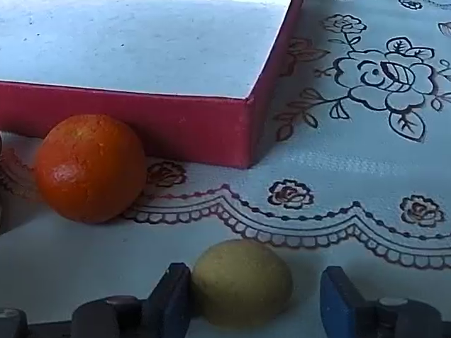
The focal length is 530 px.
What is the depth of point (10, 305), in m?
0.161
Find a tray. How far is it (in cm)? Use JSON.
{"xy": [163, 42], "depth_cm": 31.2}
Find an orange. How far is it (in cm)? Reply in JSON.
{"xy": [92, 160], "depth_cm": 18.2}
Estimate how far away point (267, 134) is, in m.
0.242
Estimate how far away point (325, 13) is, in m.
0.358
